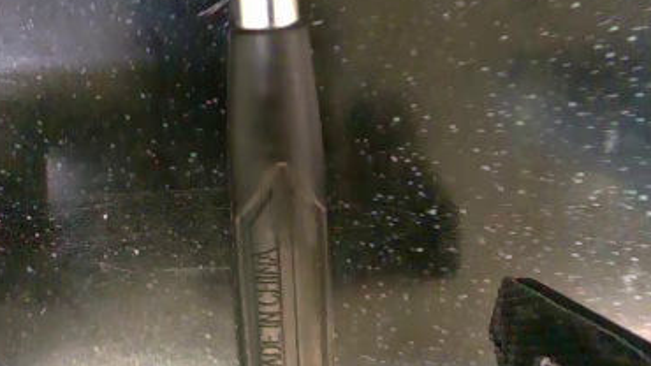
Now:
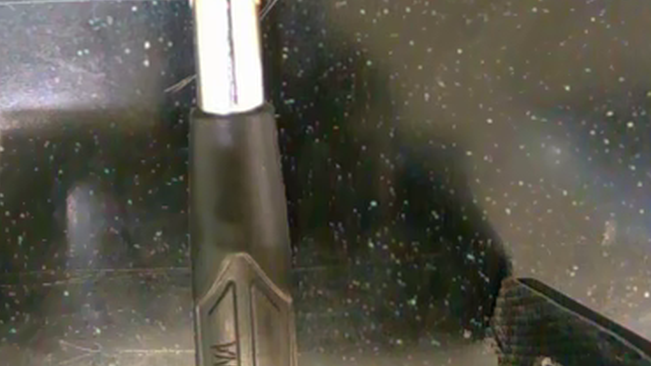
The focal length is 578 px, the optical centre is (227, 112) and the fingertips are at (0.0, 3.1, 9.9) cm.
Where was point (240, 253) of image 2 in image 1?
[280, 163]
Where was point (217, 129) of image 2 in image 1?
[256, 44]
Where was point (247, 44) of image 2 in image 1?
out of view
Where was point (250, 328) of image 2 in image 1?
[290, 235]
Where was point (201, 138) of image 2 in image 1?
[240, 54]
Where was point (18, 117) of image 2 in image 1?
[55, 44]
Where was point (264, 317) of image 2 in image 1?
[302, 225]
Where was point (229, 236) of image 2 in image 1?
[269, 148]
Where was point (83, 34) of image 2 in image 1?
out of view
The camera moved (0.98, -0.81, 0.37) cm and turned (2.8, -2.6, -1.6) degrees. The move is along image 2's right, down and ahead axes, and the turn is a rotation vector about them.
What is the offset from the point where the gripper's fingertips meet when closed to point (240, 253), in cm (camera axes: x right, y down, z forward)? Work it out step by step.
In image 1: (280, 163)
Lens distortion: small
Without the rotation = (280, 163) rotated by (-2.8, 2.6, 1.6) degrees = (305, 194)
Disparity in x = 305 - 240 = 65 px
Pixels from centre = 305 - 227 = 78 px
Depth = (focal length · move right - pixels from centre · move ahead) / disparity = (578 · 0.98 - 78 · 0.37) / 65 = (566.44 - 28.86) / 65 = 537.58 / 65 = 8.3 cm
Right of the camera = (x - centre x) · depth / focal length = (240 - 227) · 8.3 / 578 = 0.2 cm
Down from the camera = (y - centre y) · depth / focal length = (253 - 112) · 8.3 / 578 = 2.0 cm
From the fingertips = (right, down, depth) - fingertips = (0.2, 2.0, 8.3) - (0.0, 3.1, 9.9) = (0.2, -1.1, -1.6) cm
Is that point where the fingertips would close? maybe
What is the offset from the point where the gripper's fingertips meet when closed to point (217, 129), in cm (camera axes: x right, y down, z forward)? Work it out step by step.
In image 1: (256, 44)
Lens distortion: small
Without the rotation = (256, 44) rotated by (-2.8, 2.6, 1.6) degrees = (284, 74)
Disparity in x = 284 - 217 = 67 px
Pixels from centre = 284 - 227 = 57 px
Depth = (focal length · move right - pixels from centre · move ahead) / disparity = (578 · 0.98 - 57 · 0.37) / 67 = (566.44 - 21.09) / 67 = 545.35 / 67 = 8.1 cm
Right of the camera = (x - centre x) · depth / focal length = (217 - 227) · 8.1 / 578 = -0.1 cm
Down from the camera = (y - centre y) · depth / focal length = (129 - 112) · 8.1 / 578 = 0.2 cm
From the fingertips = (right, down, depth) - fingertips = (-0.1, 0.2, 8.1) - (0.0, 3.1, 9.9) = (-0.1, -2.9, -1.8) cm
Is that point where the fingertips would close? no
